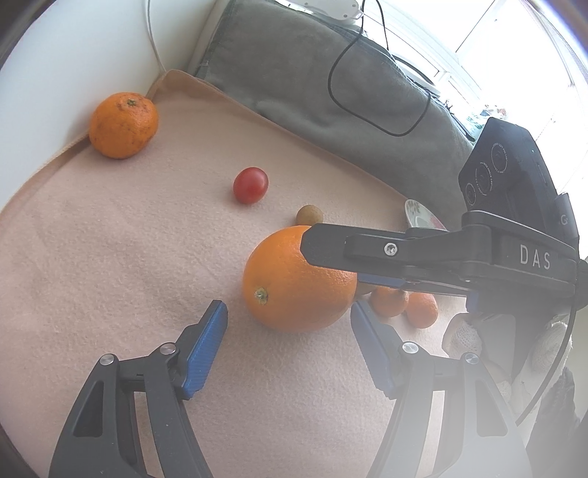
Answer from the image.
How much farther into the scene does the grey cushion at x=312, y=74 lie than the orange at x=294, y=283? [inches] Depth difference is 5.8 inches.
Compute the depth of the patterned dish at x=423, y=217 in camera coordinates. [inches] The camera is 14.2 inches from the patterned dish at x=423, y=217.
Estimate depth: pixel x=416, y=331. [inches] It's roughly 7.8 inches from the lens.
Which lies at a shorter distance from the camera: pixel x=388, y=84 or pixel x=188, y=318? Pixel x=188, y=318 is closer.
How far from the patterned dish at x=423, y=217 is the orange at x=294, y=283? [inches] roughly 14.2 inches
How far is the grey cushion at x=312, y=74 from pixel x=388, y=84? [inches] The distance is about 4.3 inches.
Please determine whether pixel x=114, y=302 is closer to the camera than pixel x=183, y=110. Yes.
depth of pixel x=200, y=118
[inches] Close to 9.6 inches.
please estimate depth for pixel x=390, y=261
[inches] 3.0 inches, roughly.
